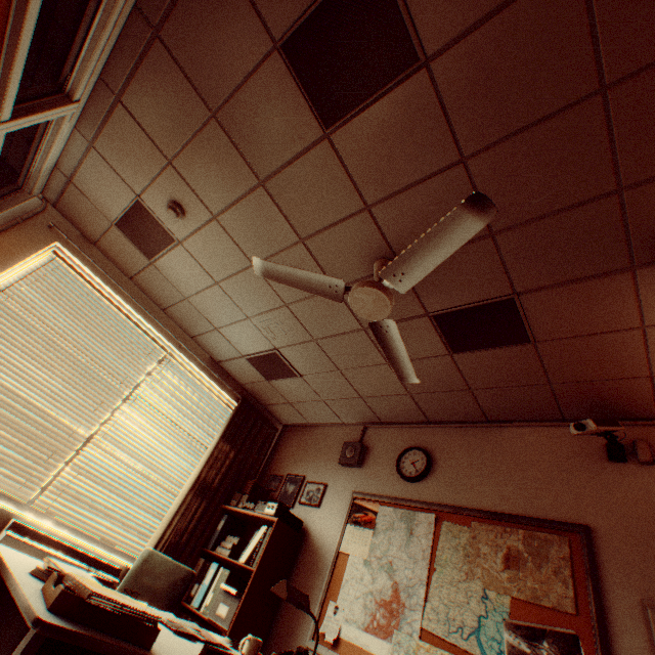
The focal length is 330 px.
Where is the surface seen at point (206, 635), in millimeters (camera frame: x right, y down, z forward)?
(-778, 1972, 2100)

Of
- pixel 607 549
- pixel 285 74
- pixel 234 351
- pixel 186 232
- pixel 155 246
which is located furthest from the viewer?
pixel 234 351

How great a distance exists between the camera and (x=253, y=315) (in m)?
3.85

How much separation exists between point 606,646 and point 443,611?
1045 mm

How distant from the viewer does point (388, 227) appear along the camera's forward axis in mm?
2459

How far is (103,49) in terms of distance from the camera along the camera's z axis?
2.25 meters

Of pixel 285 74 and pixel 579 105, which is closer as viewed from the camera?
pixel 579 105

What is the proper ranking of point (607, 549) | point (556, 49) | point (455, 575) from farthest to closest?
point (455, 575), point (607, 549), point (556, 49)

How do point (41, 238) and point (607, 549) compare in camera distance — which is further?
point (41, 238)

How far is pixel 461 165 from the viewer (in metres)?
2.00

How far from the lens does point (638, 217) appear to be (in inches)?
73.5

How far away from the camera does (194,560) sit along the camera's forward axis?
3.90m

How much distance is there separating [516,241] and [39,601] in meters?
3.00

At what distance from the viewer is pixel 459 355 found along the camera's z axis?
310cm

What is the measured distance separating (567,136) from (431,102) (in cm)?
74

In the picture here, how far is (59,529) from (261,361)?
106 inches

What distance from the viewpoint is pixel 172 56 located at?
2180 mm

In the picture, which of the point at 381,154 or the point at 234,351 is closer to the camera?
the point at 381,154

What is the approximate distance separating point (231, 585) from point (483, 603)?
2.51m

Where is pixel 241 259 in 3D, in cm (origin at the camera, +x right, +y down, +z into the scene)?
(-86, -68, 326)

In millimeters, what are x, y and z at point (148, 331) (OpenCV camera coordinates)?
(-2416, 48, 4430)

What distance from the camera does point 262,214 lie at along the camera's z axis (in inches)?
110

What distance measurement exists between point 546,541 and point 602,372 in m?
1.44
